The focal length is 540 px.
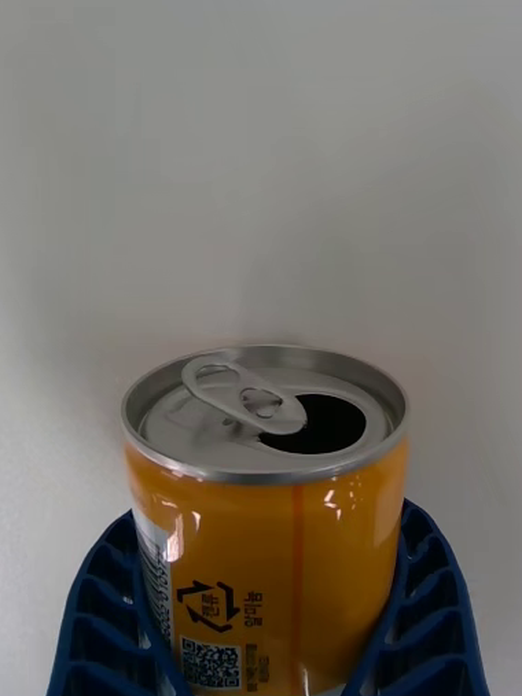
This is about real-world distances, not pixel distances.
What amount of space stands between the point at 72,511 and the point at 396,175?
0.12 m

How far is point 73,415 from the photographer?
14.2 centimetres

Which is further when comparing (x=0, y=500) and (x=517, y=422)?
(x=0, y=500)

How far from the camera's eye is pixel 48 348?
0.14m

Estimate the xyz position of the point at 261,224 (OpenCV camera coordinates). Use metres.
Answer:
(0.000, -0.027, 0.118)

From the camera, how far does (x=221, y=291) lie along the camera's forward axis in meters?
0.12

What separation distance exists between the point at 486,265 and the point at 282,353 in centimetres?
4.9

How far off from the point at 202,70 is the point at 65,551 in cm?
13.5

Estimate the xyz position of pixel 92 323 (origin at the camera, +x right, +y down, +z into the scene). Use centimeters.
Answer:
(-4.1, -0.6, 13.2)

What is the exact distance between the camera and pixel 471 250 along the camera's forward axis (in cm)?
11.4

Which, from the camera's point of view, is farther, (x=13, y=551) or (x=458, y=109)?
(x=13, y=551)

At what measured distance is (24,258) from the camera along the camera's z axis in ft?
0.42

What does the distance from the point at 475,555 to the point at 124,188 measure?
0.13 metres

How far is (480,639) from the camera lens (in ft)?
0.50

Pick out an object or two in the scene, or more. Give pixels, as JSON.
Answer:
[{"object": "can", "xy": [271, 538]}]

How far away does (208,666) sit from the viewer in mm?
98

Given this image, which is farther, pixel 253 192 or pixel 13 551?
pixel 13 551

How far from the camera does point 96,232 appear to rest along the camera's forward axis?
123mm
